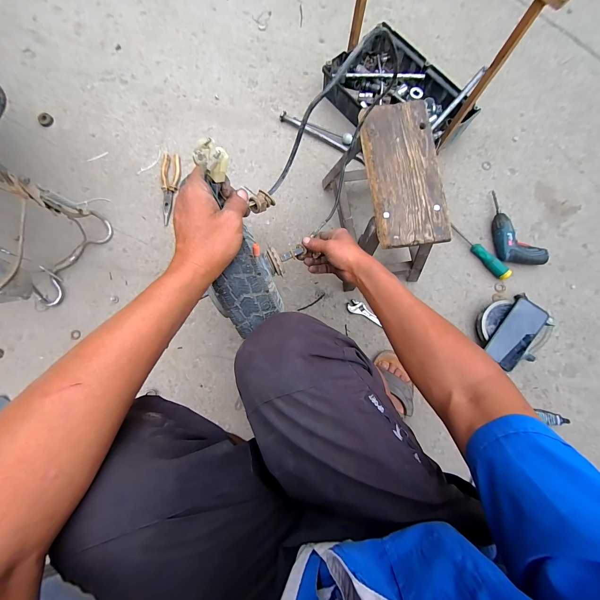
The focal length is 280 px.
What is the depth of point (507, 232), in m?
0.657
